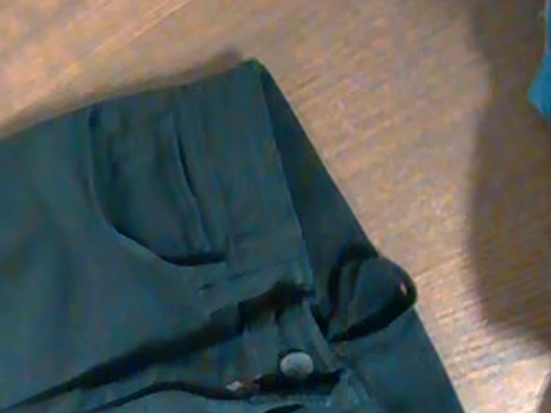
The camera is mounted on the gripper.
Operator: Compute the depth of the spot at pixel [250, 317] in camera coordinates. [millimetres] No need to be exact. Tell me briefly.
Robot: I'd estimate 394 millimeters.
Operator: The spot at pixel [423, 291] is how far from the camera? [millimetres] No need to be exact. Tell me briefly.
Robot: Its depth is about 406 millimeters.
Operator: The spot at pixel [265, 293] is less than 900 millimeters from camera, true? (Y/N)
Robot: Y
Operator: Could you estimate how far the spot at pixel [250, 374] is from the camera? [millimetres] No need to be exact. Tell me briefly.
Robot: Roughly 372 millimeters from the viewpoint.
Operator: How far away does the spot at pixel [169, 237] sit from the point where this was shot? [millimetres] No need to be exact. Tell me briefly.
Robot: Estimated at 412 millimeters.
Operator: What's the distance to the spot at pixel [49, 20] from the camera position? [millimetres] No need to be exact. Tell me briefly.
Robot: About 454 millimeters.
